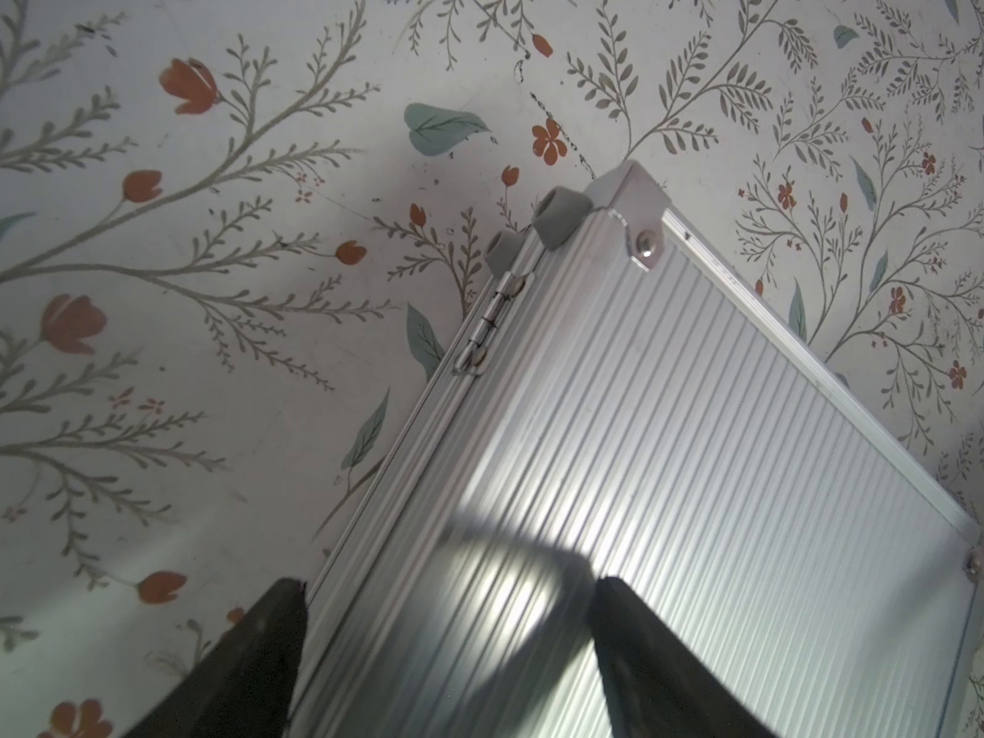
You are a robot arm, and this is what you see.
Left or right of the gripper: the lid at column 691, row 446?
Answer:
Right for the lid at column 691, row 446.
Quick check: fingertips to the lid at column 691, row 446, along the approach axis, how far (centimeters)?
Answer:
2.4cm more.
